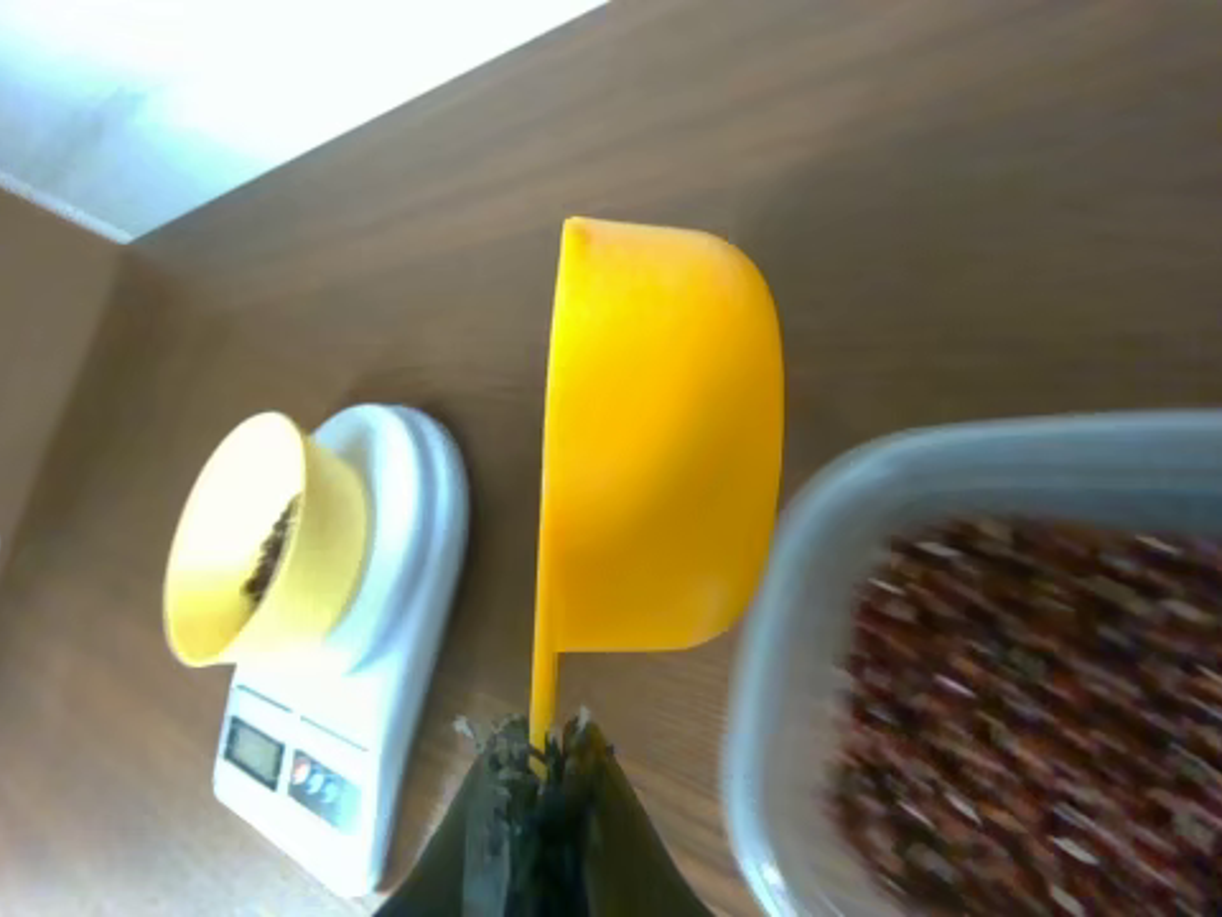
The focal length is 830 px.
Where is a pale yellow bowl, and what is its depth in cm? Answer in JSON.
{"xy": [268, 467], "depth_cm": 42.4}
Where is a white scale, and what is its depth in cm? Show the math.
Pixel: (324, 704)
Edges: (288, 852), (401, 408)
Apparent size = √((401 - 288)² + (852 - 408)²) = 458 px
True size ≈ 21.7 cm
Depth = focal length · true size / apparent size = 830 · 21.7 / 458 = 39.3 cm
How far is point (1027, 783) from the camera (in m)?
0.172
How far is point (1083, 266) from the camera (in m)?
0.244
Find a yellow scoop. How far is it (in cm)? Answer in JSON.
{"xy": [663, 421], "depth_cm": 9.8}
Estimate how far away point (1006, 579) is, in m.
0.185
